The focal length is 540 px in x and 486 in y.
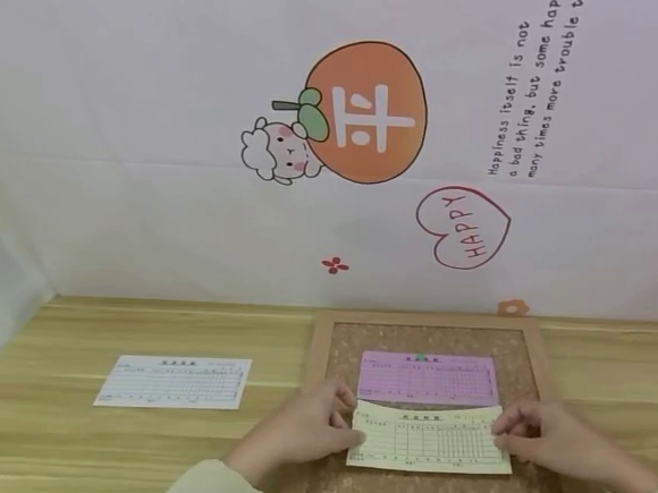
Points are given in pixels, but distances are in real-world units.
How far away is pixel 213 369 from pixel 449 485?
32.1 centimetres

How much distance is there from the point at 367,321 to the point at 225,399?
0.212 m

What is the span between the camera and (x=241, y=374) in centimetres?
65.7

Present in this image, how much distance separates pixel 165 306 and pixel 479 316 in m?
0.442

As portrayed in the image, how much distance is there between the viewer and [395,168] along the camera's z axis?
58.9 centimetres

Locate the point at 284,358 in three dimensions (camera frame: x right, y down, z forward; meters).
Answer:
(-0.056, 0.158, 0.680)

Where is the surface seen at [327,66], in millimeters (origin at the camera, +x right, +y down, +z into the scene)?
(1, -186, 531)

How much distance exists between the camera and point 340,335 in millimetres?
695

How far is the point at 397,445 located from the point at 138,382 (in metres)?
0.320

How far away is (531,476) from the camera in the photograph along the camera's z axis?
492 mm

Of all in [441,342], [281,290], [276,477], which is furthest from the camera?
[281,290]

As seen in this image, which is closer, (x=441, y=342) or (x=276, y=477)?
(x=276, y=477)

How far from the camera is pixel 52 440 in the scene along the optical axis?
58.9 cm

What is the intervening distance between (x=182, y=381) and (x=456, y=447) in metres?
0.332

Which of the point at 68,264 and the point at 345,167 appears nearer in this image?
the point at 345,167

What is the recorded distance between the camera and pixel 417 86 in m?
0.527

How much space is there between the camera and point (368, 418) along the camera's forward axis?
1.828ft

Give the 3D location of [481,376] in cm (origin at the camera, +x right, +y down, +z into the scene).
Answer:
(18.2, 17.2, 61.8)

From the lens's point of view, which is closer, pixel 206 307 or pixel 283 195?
pixel 283 195

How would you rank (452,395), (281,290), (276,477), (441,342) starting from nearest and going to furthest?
1. (276,477)
2. (452,395)
3. (441,342)
4. (281,290)

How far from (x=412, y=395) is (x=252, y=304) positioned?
0.286 metres

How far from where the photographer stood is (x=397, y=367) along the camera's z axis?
0.637m

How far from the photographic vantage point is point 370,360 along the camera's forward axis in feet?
2.128
